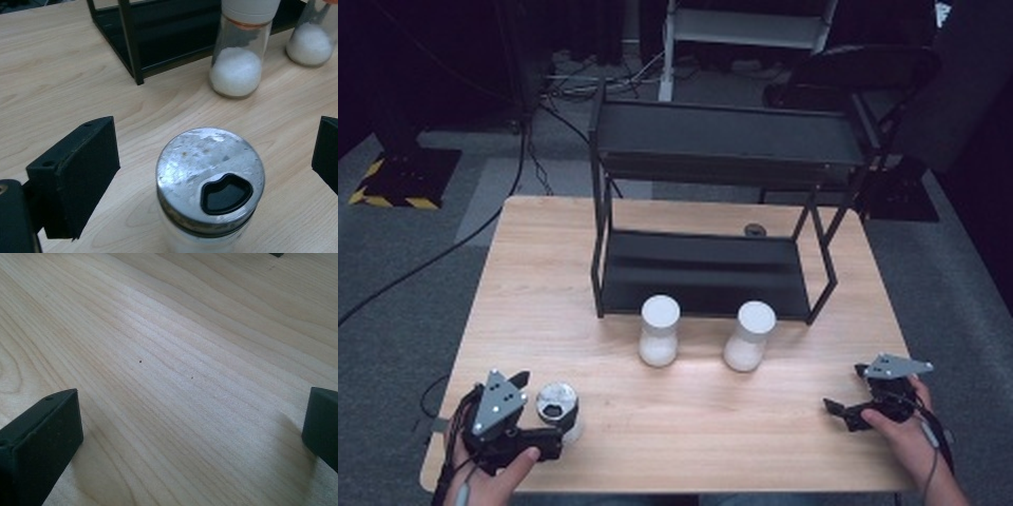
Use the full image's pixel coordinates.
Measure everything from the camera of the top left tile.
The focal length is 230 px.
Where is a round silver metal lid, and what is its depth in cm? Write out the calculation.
Position in the image: (210, 185)
Edges: (210, 127), (210, 236)
Apparent span = 236 - 127 = 109 px
Actual span ≈ 5.2 cm
Depth = focal length * actual span / apparent span = 230 * 5.2 / 109 = 11.0 cm
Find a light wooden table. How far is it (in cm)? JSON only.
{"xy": [37, 67], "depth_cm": 31.3}
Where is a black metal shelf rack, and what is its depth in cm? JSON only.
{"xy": [132, 42], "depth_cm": 25.0}
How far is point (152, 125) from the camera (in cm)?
25.8
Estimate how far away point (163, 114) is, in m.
0.270
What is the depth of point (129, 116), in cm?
26.4
